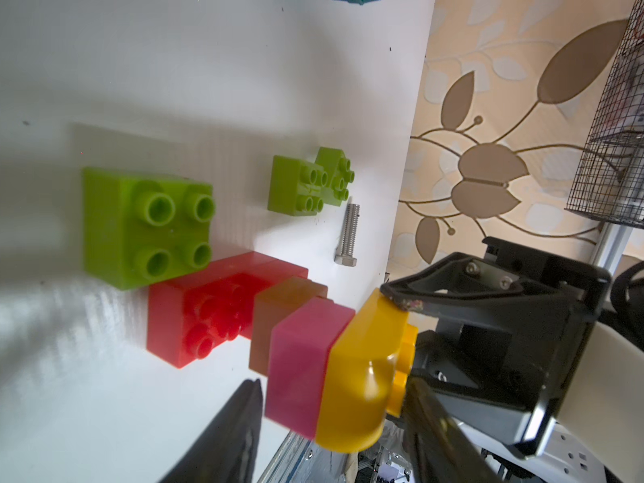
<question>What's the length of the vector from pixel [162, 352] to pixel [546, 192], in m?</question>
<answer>Close to 0.684 m.</answer>
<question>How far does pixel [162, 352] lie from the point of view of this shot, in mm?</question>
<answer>It's 108 mm away.</answer>
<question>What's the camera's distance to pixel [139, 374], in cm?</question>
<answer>It's about 11.4 cm away.</answer>
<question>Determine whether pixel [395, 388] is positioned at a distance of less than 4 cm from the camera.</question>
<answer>no</answer>
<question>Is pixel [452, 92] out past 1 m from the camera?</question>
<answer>no</answer>
